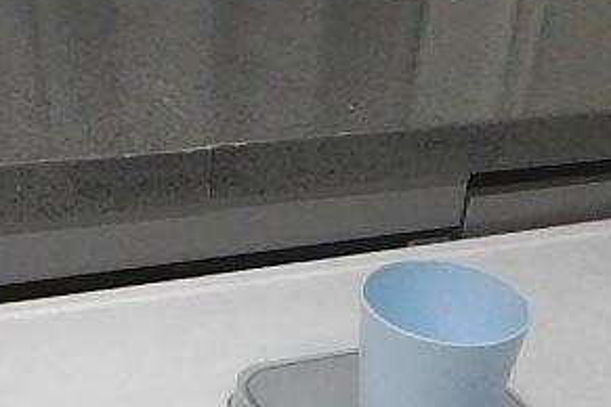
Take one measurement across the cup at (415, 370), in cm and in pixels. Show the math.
Actual size: about 6.7 cm
Edges: (360, 370), (511, 370)
Size in the image = 511 - 360 = 151 px
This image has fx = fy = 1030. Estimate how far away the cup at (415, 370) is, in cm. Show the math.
Depth = focal length * actual size / size in the image = 1030 * 6.7 / 151 = 45.7 cm
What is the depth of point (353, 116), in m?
0.72
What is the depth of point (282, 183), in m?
0.68
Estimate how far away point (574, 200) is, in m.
0.82
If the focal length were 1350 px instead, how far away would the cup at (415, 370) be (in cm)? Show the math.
Depth = focal length * actual size / size in the image = 1350 * 6.7 / 151 = 59.9 cm
